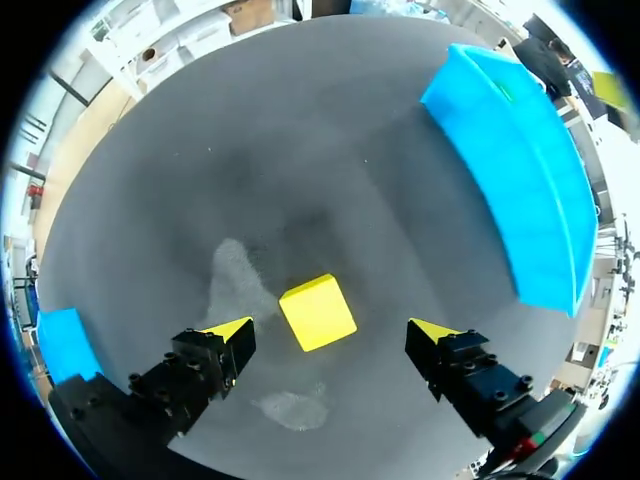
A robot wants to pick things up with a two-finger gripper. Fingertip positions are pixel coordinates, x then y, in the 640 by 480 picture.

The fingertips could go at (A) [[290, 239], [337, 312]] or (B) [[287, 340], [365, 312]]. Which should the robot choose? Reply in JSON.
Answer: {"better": "B", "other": "finger_hits_object"}

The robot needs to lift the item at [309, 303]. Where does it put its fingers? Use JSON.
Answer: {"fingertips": [[278, 322], [357, 288]]}

